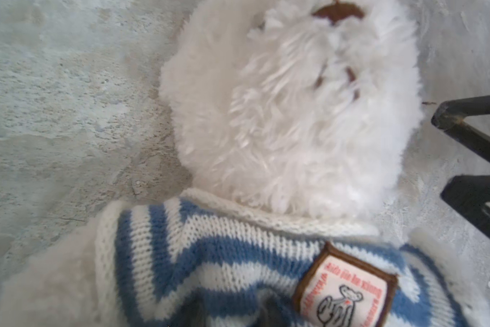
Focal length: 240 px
Q: To find the stitched cloth badge in a copy of this photo rotated 180 degrees, should you look on the left or right? Format: JSON
A: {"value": "left"}
Q: From the point of view of a person staring straight into this camera, is the stitched cloth badge toward their left or right? Format: JSON
A: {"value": "left"}
